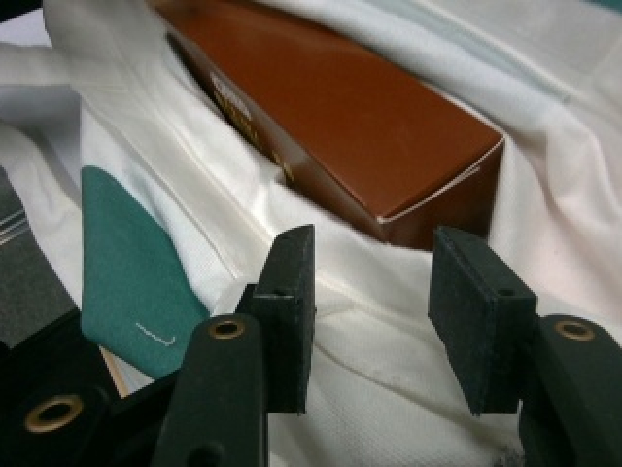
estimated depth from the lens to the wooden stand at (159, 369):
Can't see any wooden stand
